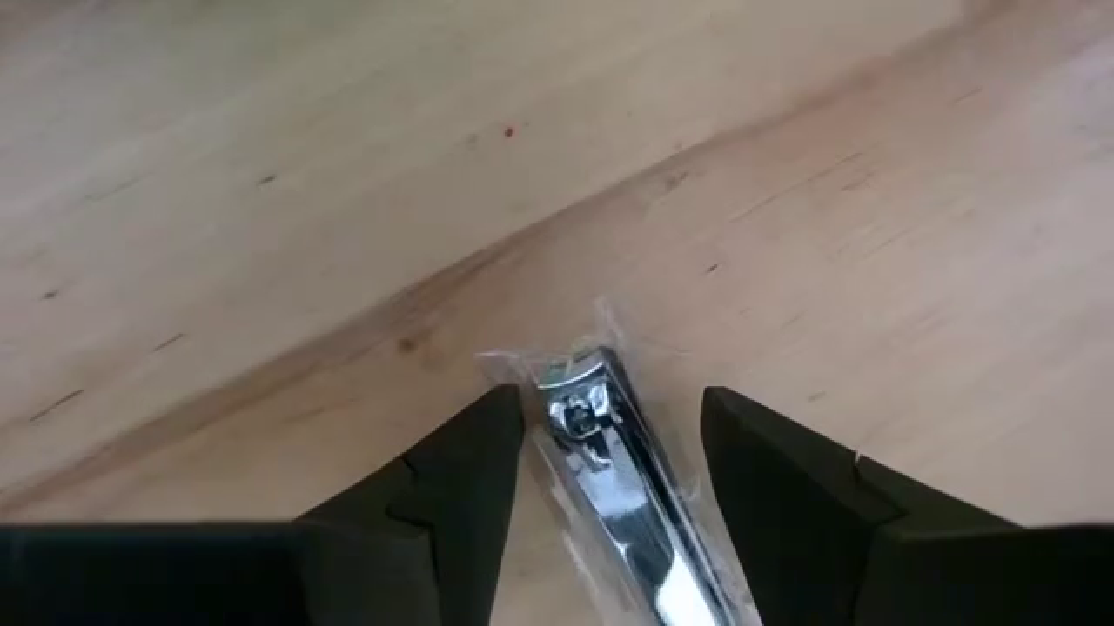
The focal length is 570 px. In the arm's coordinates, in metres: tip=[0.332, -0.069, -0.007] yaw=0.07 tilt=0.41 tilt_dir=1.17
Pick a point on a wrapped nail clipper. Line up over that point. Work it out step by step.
Wrapped nail clipper: pixel (608, 470)
Spot straight below the gripper: (613, 416)
Offset right in the image ≈ -0.002 m
Offset up in the image ≈ -0.010 m
Image right, in the arm's axes = (cos(yaw), sin(yaw)) = (cos(0.07), sin(0.07)) = (0.998, 0.070)
Image up, in the arm's axes = (-sin(yaw), cos(yaw)) = (-0.070, 0.998)
Move = offset right × image right + offset up × image up = -0.002 × (0.998, 0.070) + (-0.010) × (-0.070, 0.998) = (-0.001, -0.010) m
New position = tip + move = (0.332, -0.069) + (-0.001, -0.010) = (0.331, -0.079) m
Distance to move = √((-0.001)² + (-0.010)²) = 0.010 m
Already lined up (within 0.02 m)? 0.010 < 0.02, so yes
